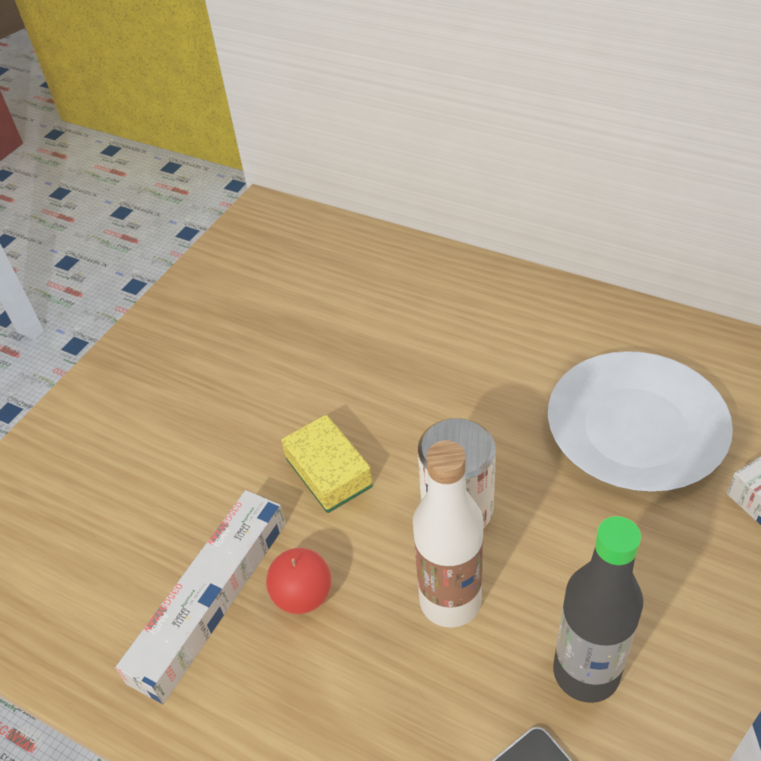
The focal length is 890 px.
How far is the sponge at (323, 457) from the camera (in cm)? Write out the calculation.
Physical span ≈ 9.6 cm
Opposite edges: (301, 428), (354, 497)
Apparent span = sqrt((354 - 301)^2 + (497 - 428)^2) = 87 px
Distance from the camera = focal length * physical span / apparent span = 890 * 9.6 / 87 = 98.2 cm
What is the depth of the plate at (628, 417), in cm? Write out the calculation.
Physical span ≈ 19.2 cm
Opposite edges: (550, 398), (730, 443)
Apparent span = sqrt((730 - 550)^2 + (443 - 398)^2) = 186 px
Distance from the camera = focal length * physical span / apparent span = 890 * 19.2 / 186 = 91.9 cm
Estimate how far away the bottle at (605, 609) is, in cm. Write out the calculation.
Physical span ≈ 5.7 cm
Opposite edges: (564, 602), (640, 616)
Apparent span = sqrt((640 - 564)^2 + (616 - 602)^2) = 77 px
Distance from the camera = focal length * physical span / apparent span = 890 * 5.7 / 77 = 65.9 cm
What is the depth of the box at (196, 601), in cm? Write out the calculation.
Physical span ≈ 21.5 cm
Opposite edges: (136, 690), (266, 499)
Apparent span = sqrt((266 - 136)^2 + (690 - 499)^2) = 231 px
Distance from the camera = focal length * physical span / apparent span = 890 * 21.5 / 231 = 82.8 cm
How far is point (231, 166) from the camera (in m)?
2.619
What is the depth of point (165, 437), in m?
1.023
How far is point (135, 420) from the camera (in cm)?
104.3
